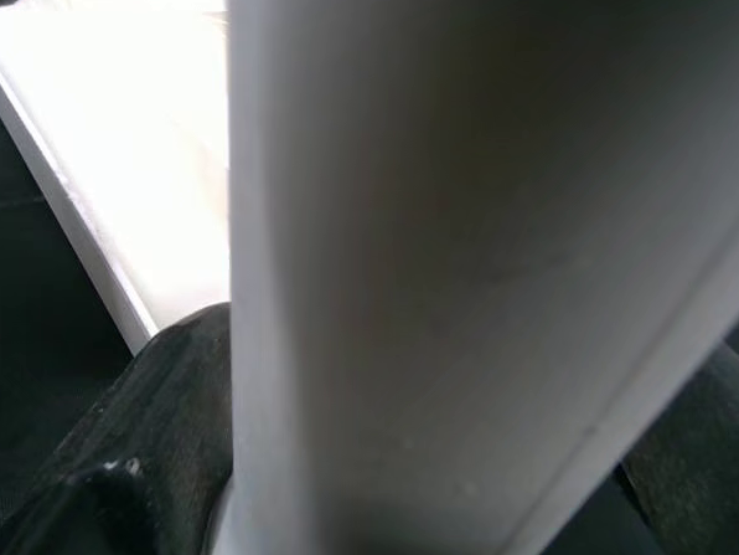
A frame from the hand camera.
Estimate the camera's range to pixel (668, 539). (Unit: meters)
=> 0.067 meters, roughly.
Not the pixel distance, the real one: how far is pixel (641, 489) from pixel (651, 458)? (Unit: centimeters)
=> The distance is about 0.5 centimeters.
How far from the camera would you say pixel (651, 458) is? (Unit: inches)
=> Depth: 2.7 inches.
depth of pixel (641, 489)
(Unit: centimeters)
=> I'd say 6.9 centimeters.
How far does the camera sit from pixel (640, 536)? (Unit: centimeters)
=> Depth: 6.6 centimeters.
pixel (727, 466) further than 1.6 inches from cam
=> yes
